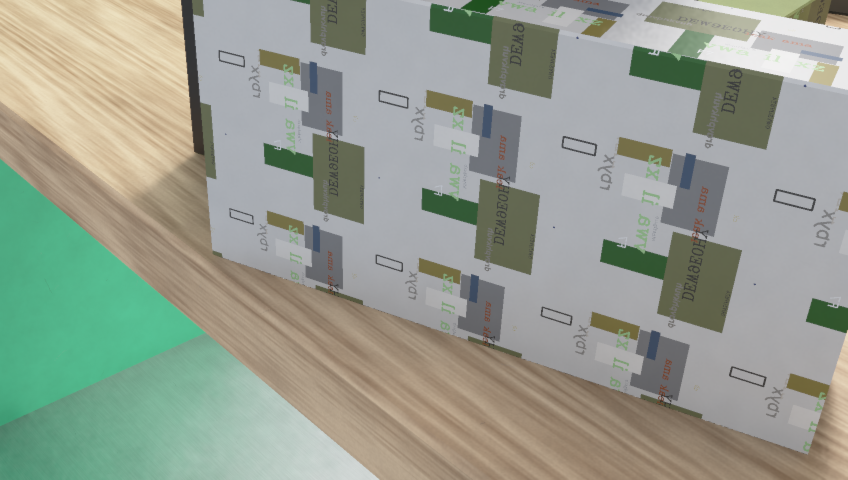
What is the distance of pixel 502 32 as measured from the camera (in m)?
0.244

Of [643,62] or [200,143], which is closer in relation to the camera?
[643,62]

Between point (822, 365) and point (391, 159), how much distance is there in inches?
4.68

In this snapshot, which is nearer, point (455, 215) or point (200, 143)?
point (455, 215)

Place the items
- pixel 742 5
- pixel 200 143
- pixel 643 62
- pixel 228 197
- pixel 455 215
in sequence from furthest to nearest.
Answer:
1. pixel 742 5
2. pixel 200 143
3. pixel 228 197
4. pixel 455 215
5. pixel 643 62

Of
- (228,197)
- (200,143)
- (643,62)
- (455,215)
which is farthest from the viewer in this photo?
(200,143)

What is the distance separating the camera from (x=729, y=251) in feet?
0.799

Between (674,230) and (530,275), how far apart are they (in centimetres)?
4.2

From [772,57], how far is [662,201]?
0.041 metres

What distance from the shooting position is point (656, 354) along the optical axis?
26.7 cm

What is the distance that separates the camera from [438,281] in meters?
0.289

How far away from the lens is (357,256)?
0.978 feet

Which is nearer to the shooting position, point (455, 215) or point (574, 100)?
point (574, 100)

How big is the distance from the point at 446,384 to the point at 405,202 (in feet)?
0.164

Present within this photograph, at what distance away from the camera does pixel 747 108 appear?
0.740 ft

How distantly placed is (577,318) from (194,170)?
165mm

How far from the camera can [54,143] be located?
1.267 ft

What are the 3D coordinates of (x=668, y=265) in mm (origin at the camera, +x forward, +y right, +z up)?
(253, 59, -6)

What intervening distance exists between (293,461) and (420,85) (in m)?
1.154

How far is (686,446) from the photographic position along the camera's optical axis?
0.262m

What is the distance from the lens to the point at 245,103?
29.1 cm

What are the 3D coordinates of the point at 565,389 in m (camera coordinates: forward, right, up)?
(0.278, 0.038, -0.040)

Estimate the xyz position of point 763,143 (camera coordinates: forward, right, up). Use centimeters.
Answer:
(22.8, 7.4, 2.1)
